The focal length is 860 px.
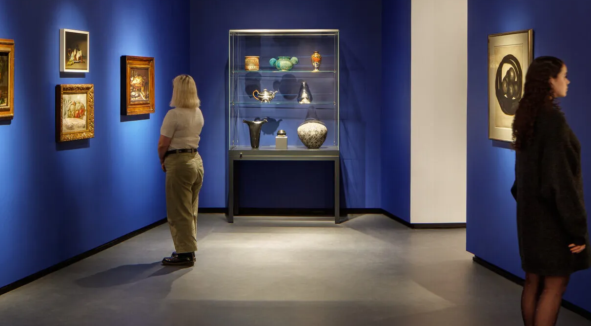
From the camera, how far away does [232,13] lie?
35.8ft

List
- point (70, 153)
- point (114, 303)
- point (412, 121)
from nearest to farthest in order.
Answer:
point (114, 303) → point (70, 153) → point (412, 121)

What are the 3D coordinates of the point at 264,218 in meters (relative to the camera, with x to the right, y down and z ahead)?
(-0.39, 0.69, 10.64)

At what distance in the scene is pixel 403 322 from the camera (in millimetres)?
5808

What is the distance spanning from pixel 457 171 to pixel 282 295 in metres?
3.94

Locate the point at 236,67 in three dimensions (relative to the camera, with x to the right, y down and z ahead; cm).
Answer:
(-74, -120, 1070)

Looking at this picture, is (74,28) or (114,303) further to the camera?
(74,28)

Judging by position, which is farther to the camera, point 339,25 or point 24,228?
point 339,25

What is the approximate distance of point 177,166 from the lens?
300 inches

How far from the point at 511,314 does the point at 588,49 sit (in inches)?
75.4

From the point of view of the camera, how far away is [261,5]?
1092 cm

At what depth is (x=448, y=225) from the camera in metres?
9.91

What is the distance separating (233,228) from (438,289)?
363cm

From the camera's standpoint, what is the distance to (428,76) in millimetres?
9751

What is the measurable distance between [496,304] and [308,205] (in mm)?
5034

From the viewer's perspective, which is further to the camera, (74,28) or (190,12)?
(190,12)

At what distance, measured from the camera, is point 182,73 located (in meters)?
10.9

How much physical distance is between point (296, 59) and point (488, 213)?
3893mm

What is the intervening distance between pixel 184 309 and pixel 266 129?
15.8 feet

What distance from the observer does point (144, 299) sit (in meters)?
6.45

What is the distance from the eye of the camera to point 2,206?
258 inches

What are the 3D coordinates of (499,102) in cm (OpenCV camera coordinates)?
(171, -50, 716)

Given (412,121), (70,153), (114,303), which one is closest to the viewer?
(114,303)
